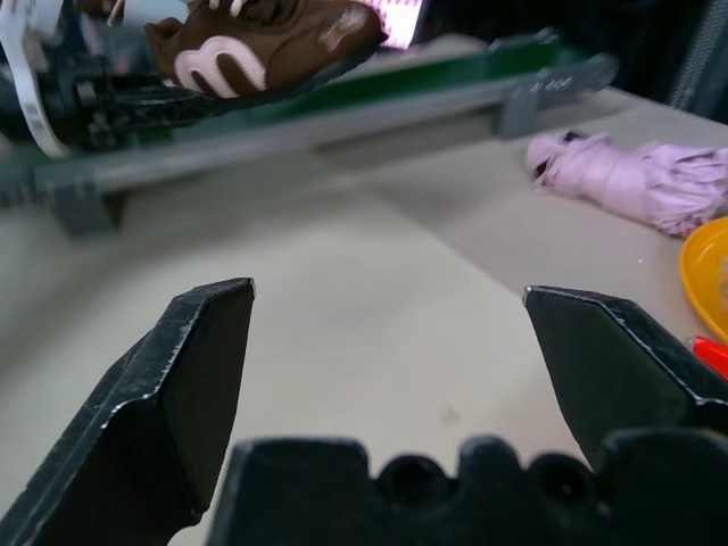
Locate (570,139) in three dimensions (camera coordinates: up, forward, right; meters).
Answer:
(0.127, 0.430, 0.201)

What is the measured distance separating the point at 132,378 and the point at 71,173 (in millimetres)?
358

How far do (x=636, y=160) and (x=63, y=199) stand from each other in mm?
481

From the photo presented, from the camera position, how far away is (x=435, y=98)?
427 mm

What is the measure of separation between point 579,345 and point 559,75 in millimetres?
483

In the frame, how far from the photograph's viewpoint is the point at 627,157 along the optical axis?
15.45 inches

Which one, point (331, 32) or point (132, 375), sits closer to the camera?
point (132, 375)

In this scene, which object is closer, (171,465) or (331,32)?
(171,465)

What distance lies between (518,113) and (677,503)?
0.504 metres

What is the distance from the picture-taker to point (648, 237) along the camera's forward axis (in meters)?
0.384

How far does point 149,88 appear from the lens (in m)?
0.289

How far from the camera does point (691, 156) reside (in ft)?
1.198

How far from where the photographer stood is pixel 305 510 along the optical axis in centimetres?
4.5

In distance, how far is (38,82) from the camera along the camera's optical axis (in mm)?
267

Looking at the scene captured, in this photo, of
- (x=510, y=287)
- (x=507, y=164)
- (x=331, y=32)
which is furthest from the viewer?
(x=507, y=164)

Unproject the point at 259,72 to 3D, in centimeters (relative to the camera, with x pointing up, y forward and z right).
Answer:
(12.0, 26.8, -6.0)

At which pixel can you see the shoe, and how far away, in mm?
[262,52], 262 mm

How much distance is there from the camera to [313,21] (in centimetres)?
25.3
